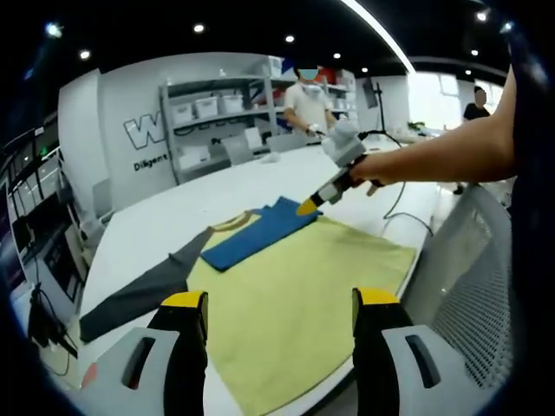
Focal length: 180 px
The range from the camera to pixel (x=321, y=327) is 19.8 cm.
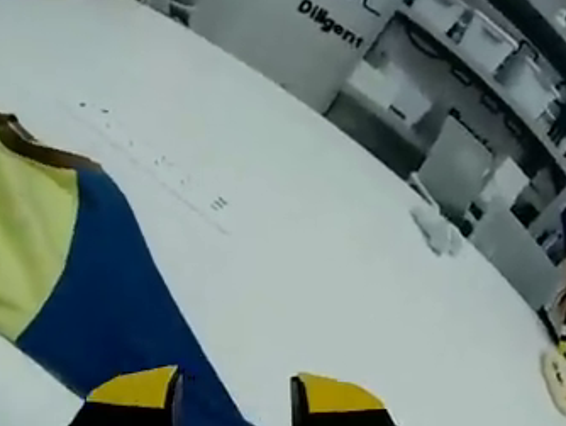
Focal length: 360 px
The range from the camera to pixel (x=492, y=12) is 187.8 cm.
